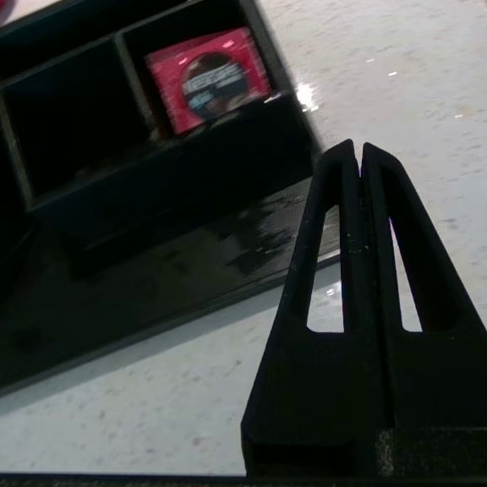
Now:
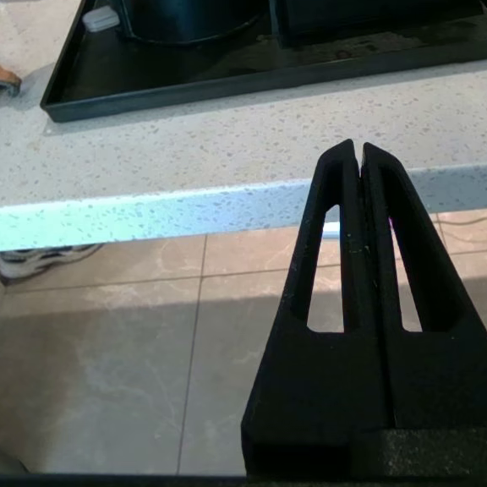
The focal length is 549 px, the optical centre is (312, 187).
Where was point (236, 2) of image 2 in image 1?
out of view
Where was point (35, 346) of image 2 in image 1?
out of view
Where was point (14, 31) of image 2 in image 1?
out of view
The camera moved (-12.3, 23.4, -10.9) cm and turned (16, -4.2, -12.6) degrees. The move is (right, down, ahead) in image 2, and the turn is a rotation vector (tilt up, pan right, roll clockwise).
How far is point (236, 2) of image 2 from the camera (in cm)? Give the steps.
In image 1: out of view, so can't triangulate
Depth by eye ~ 45.4 cm
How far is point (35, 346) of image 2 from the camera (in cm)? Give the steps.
In image 1: out of view, so can't triangulate
Depth by eye ~ 127.7 cm
